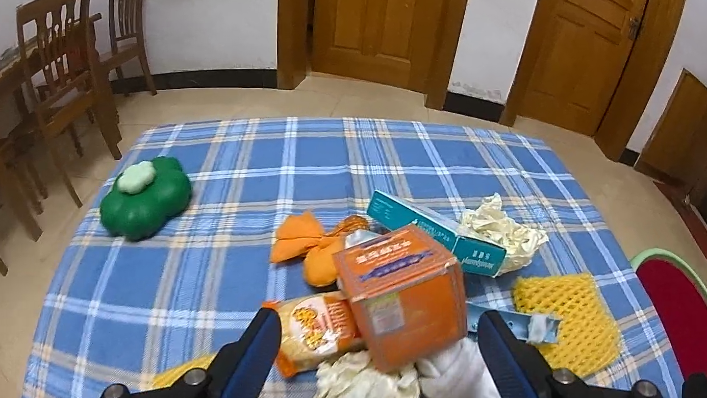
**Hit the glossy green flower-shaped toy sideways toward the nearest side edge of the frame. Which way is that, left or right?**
Left.

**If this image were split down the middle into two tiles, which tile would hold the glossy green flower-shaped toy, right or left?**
Left.

